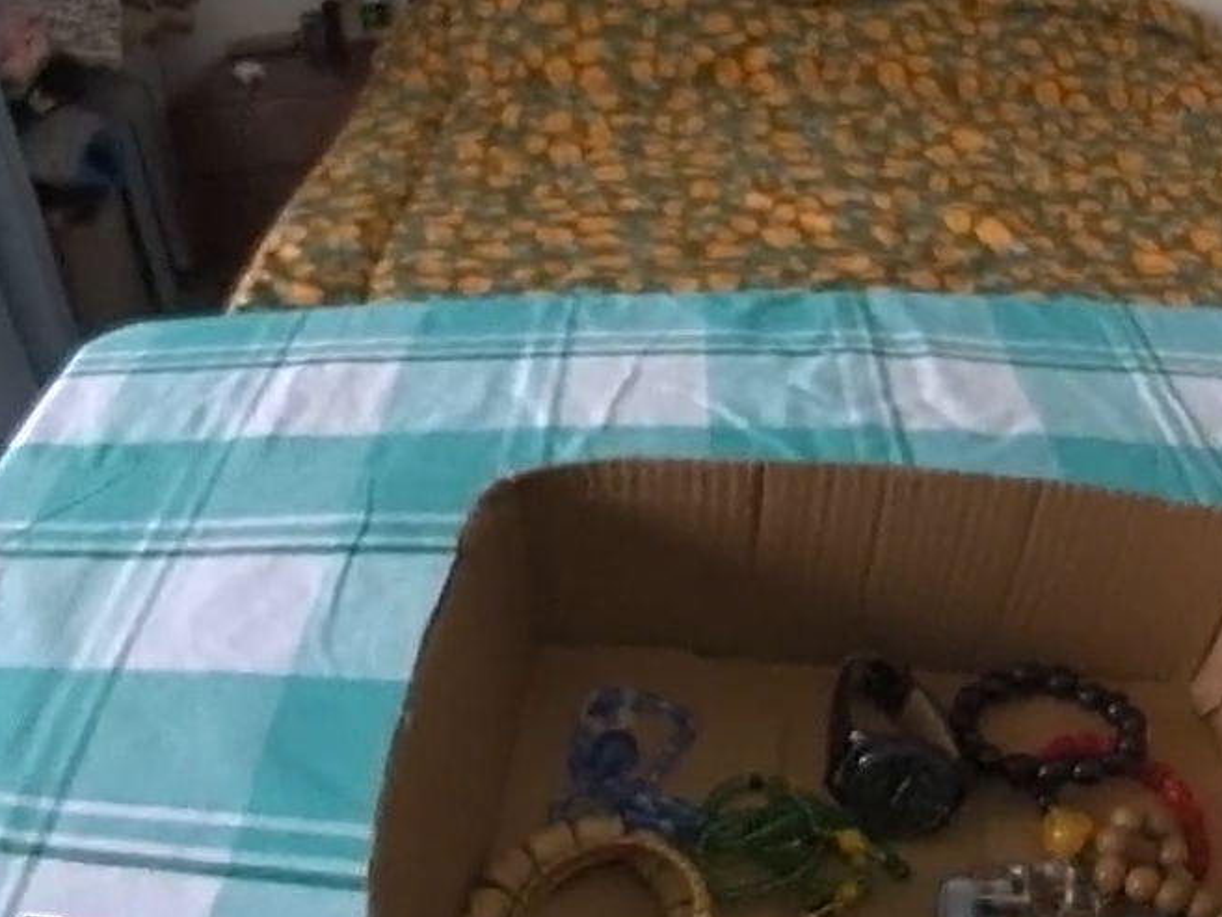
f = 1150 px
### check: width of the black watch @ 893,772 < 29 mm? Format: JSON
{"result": false}

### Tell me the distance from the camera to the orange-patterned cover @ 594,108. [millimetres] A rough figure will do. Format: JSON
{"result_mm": 1714}

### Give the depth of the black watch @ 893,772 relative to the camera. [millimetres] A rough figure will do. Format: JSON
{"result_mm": 370}

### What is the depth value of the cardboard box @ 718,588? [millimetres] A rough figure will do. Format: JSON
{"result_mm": 424}

